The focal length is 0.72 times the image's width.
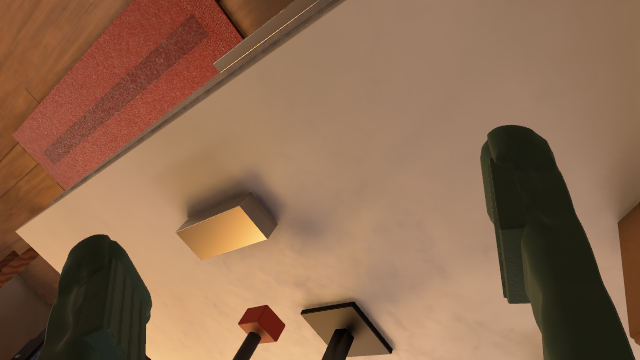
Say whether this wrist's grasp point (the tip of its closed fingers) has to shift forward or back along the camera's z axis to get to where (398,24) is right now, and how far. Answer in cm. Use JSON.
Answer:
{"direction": "forward", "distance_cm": 20.6}

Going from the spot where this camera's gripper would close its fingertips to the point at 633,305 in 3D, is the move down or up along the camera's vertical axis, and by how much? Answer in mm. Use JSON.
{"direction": "down", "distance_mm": 67}

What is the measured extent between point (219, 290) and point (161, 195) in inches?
6.73

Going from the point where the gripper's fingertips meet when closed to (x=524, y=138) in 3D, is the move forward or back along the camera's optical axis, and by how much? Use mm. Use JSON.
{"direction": "back", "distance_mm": 22}

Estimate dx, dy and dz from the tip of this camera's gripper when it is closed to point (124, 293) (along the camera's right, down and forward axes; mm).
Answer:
(-47, 17, -14)

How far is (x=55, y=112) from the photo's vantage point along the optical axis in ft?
6.575

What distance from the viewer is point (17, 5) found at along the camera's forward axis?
5.684 ft

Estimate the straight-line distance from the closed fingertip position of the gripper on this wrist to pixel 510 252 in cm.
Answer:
5.9

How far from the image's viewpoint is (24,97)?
2060 mm

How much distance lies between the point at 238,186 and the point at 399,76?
23.4 cm

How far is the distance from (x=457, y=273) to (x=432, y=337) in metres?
0.117

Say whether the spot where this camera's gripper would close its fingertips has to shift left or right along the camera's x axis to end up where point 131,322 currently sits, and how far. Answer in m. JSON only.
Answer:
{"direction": "left", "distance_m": 0.043}

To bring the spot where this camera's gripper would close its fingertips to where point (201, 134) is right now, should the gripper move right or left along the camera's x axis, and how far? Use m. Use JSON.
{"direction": "left", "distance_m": 0.121}

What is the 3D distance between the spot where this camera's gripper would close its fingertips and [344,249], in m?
0.382

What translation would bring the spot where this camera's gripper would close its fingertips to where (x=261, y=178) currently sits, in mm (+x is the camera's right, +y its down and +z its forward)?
(-58, -14, 361)

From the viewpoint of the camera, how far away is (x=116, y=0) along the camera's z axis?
5.033ft

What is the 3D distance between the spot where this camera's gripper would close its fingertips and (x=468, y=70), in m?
0.252

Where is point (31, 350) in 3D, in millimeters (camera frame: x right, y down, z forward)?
(-1835, 1085, 2971)

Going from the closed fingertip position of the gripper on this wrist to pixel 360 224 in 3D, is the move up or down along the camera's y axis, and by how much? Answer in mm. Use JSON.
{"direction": "down", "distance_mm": 33}

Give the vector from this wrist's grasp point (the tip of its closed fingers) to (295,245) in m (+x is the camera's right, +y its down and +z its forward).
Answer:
(-0.024, 0.063, 0.405)
